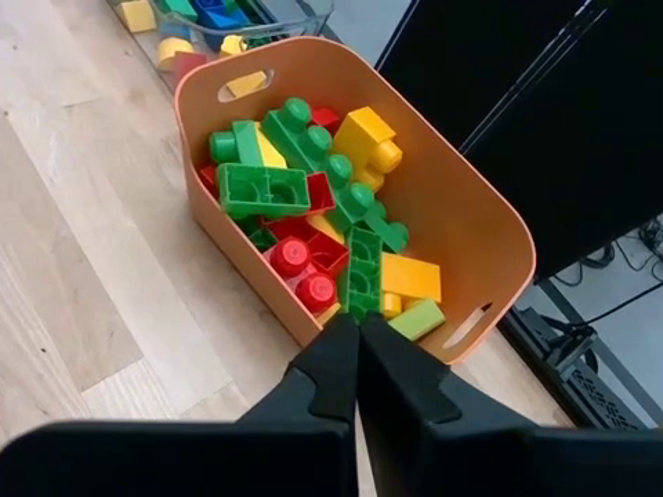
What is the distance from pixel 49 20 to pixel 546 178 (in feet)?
4.536

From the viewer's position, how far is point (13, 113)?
385 millimetres

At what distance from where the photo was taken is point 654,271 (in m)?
2.027

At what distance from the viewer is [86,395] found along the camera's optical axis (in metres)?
0.302

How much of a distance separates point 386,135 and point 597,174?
47.24 inches

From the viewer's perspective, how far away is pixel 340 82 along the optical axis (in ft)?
1.350

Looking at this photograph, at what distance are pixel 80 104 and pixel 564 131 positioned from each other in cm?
129.6

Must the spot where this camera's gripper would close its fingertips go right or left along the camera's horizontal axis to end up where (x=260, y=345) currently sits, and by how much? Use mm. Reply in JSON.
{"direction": "left", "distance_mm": 65}

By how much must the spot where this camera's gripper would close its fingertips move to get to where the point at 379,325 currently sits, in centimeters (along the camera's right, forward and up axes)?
(0.4, -1.4, 0.3)

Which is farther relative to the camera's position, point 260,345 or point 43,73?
point 43,73

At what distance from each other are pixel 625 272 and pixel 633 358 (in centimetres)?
40.7

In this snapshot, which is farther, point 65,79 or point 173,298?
point 65,79

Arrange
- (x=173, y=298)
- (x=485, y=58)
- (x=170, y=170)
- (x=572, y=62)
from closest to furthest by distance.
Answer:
1. (x=173, y=298)
2. (x=170, y=170)
3. (x=572, y=62)
4. (x=485, y=58)

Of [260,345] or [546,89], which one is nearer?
[260,345]

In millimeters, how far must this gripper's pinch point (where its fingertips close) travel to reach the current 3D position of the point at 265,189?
239

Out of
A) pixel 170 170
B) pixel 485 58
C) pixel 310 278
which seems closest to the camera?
pixel 310 278

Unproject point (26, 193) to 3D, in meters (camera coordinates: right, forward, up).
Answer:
(-0.251, 0.355, 0.045)

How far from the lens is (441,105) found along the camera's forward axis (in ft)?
5.163

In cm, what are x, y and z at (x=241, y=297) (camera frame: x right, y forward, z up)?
(-7.8, 37.8, -4.2)

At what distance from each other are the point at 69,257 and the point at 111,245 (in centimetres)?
3.2

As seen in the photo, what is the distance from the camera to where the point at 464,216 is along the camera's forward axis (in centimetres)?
39.1

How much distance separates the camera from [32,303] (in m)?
0.318

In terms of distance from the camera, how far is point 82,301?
33.1 centimetres

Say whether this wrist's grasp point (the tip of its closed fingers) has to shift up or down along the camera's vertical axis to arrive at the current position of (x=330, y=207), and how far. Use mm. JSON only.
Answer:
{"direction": "up", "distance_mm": 53}

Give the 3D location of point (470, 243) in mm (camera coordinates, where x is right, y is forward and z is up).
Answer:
(121, 395, 4)

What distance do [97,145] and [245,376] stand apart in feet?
0.820

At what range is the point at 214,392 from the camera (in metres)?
0.334
